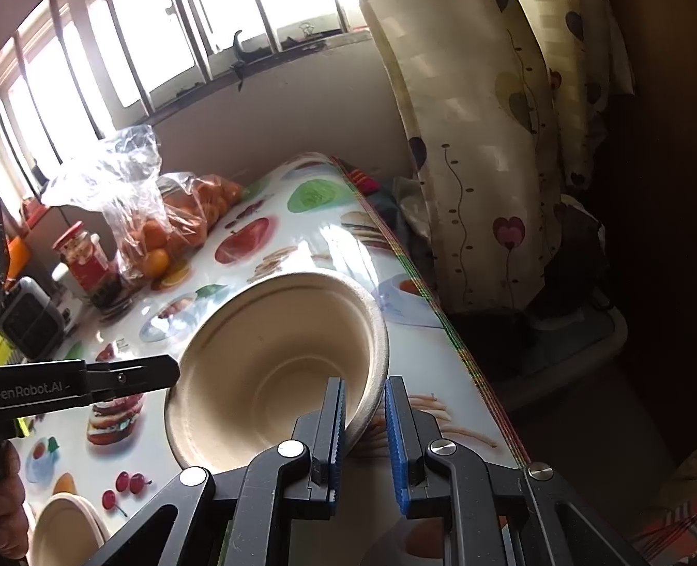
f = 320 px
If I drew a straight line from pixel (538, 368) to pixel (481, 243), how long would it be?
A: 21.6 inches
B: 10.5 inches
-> B
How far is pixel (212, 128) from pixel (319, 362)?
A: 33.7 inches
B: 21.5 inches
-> B
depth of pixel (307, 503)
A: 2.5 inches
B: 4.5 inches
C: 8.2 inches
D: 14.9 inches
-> A
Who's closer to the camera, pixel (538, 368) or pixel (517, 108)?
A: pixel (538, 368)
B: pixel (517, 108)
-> B
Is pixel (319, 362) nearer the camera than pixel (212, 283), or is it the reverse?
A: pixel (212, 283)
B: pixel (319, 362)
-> B
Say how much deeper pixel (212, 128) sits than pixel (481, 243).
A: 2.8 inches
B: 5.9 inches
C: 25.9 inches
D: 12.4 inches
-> B
